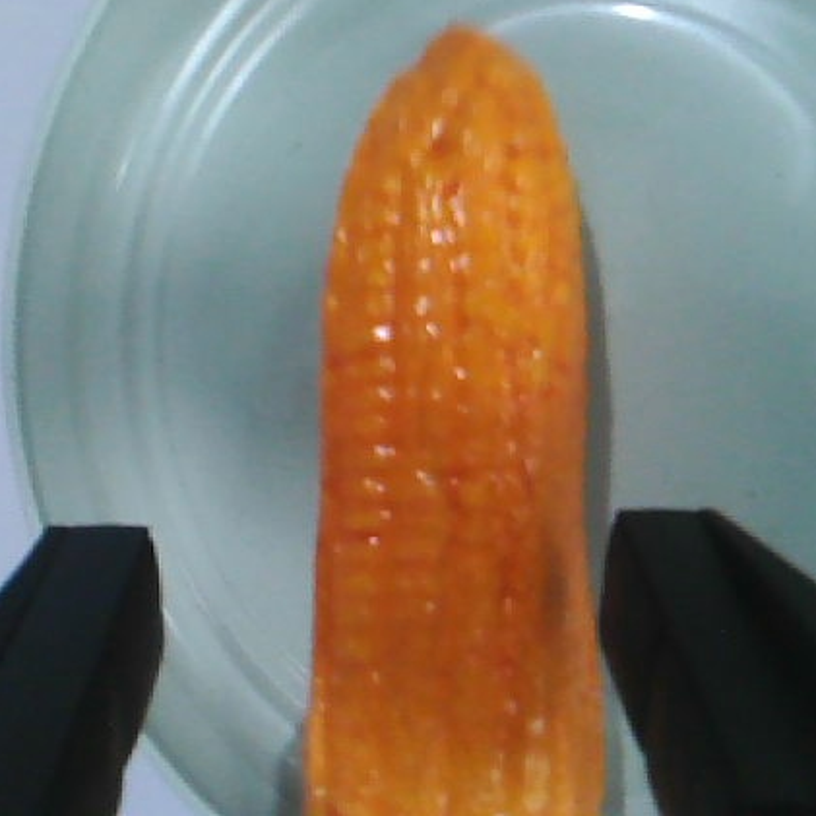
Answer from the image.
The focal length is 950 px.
> Lateral shift needed to align the end effector with the plate at (758, 59)?
right 0.061 m
> Forward distance along the approach axis, fingertips to the plate at (758, 59)?
0.063 m
